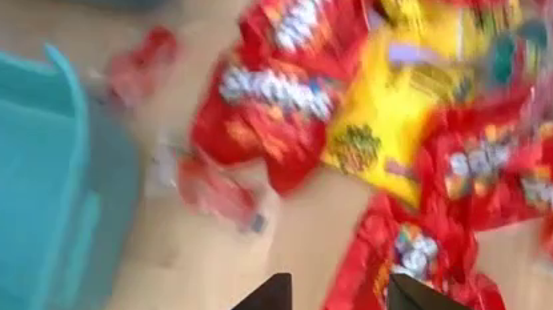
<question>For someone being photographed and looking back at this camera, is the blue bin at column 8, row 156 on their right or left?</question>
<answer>right</answer>
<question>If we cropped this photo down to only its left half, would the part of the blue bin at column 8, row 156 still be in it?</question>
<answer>yes</answer>
